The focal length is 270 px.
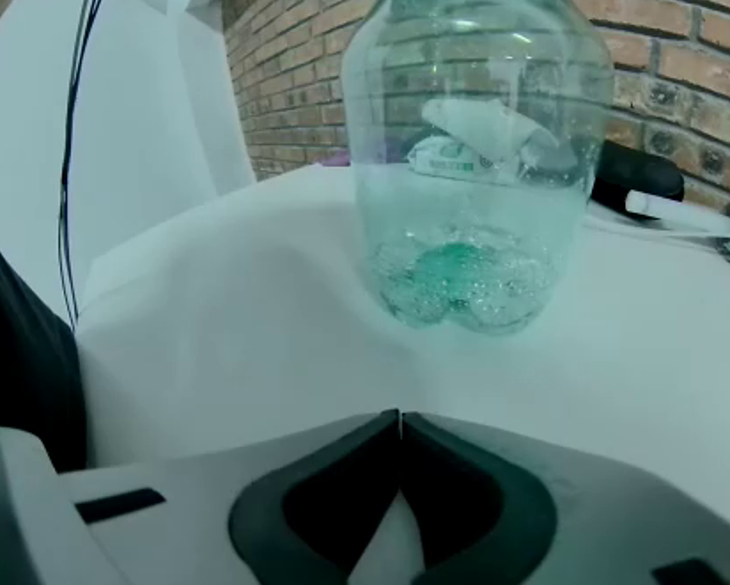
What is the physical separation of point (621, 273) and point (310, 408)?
0.756 ft

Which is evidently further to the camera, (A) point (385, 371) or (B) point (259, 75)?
(B) point (259, 75)

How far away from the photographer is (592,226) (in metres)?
0.202

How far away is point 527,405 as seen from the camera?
0.103 meters

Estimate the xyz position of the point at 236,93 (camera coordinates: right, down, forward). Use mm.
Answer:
(-579, -848, 952)

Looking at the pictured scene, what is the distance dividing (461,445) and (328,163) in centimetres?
54.0

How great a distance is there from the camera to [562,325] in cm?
12.9

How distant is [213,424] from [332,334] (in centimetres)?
8.1

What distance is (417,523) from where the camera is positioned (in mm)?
93

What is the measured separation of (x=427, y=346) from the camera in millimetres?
137

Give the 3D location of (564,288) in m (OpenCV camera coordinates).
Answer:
(0.133, -0.002, 0.150)

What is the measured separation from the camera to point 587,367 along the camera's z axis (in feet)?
0.349

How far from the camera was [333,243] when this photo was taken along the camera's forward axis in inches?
9.45

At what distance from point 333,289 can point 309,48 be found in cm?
74.3

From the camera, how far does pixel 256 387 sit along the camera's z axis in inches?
5.40

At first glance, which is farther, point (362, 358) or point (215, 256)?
point (215, 256)

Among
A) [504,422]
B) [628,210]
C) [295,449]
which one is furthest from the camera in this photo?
[628,210]

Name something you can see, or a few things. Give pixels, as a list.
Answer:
- jar (475, 91)
